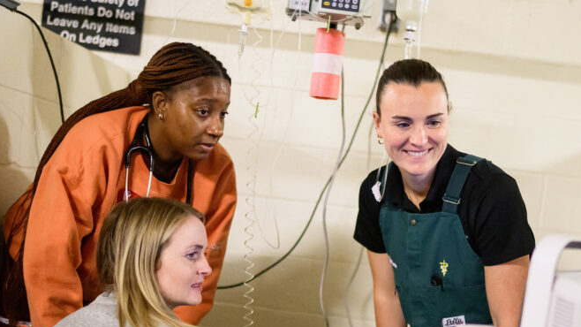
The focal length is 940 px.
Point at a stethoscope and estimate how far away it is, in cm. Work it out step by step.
Pixel: (151, 161)
Edges: (132, 142), (192, 201)
Size in pixels = sqrt((192 - 132)^2 + (201 - 142)^2) = 84 px
True size: about 18.6 cm
Distance = focal length * true size / size in pixels = 940 * 18.6 / 84 = 208.1 cm
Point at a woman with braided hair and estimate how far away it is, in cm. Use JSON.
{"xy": [105, 176], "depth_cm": 202.8}
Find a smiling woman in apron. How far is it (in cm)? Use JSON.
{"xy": [438, 241], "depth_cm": 204.3}
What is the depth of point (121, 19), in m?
2.675
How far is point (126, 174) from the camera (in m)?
2.070
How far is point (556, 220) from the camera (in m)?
2.686
